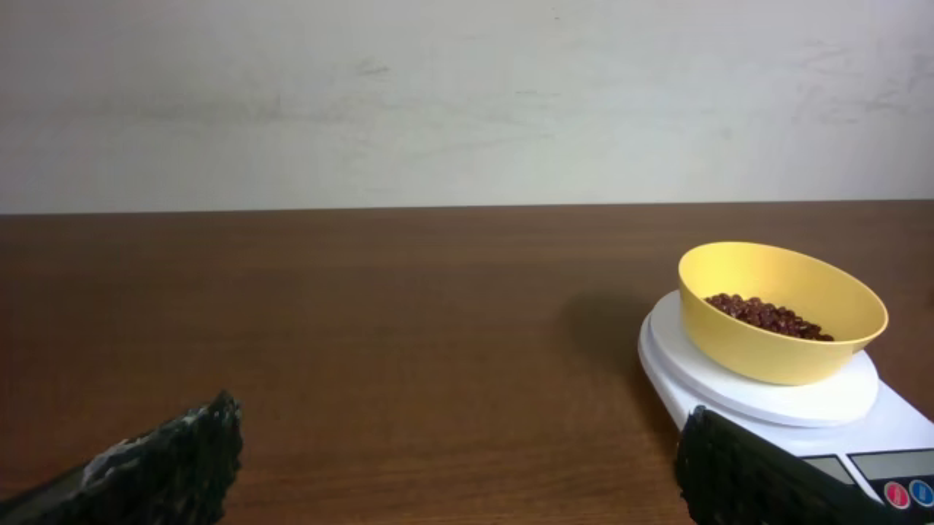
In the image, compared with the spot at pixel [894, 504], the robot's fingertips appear higher.
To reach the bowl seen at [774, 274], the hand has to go right.
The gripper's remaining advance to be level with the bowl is 24.5 centimetres.
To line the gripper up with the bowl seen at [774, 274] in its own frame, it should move 23.2 centimetres to the right and 9.2 centimetres down.
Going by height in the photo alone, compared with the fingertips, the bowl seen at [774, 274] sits higher.
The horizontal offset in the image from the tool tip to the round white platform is 22.0 centimetres to the right.
